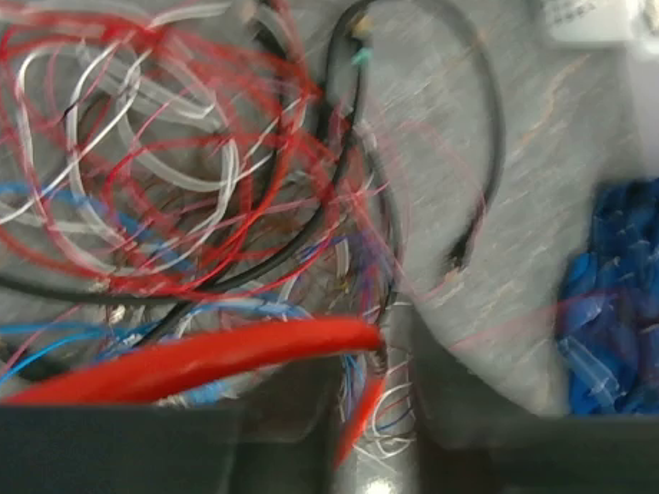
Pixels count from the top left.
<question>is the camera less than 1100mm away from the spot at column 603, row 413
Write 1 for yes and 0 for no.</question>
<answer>1</answer>
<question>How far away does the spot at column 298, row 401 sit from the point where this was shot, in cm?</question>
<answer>In this image, the depth of the spot at column 298, row 401 is roughly 8.2cm.</answer>
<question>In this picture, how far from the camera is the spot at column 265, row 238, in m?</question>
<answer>Measured from the camera, the spot at column 265, row 238 is 0.328m away.</answer>
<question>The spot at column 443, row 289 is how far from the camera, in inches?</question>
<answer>The spot at column 443, row 289 lies at roughly 17.1in from the camera.</answer>
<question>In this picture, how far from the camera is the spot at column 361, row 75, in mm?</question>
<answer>The estimated depth of the spot at column 361, row 75 from the camera is 380mm.</answer>
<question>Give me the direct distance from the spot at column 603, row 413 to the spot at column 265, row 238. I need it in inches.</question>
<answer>The segment joining the spot at column 603, row 413 and the spot at column 265, row 238 has a length of 15.8in.</answer>
